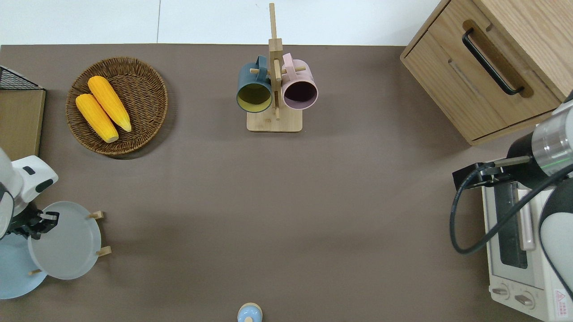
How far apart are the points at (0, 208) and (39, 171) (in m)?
0.14
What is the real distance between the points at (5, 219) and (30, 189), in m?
0.10
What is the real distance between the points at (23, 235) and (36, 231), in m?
0.03
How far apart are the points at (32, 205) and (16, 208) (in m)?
0.06
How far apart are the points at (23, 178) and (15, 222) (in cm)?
8.7
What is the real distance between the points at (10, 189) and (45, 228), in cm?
18.1
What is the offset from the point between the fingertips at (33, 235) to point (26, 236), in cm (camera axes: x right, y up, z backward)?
0.3, 0.2, 2.4
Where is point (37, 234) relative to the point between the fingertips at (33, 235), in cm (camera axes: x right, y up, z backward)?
2.0, 0.4, 1.5
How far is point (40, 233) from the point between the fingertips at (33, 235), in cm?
3.1
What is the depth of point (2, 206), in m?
0.44
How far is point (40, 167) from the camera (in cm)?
56.5
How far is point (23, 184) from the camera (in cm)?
52.7
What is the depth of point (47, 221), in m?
0.63
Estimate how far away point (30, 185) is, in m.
0.54
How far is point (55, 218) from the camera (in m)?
0.63
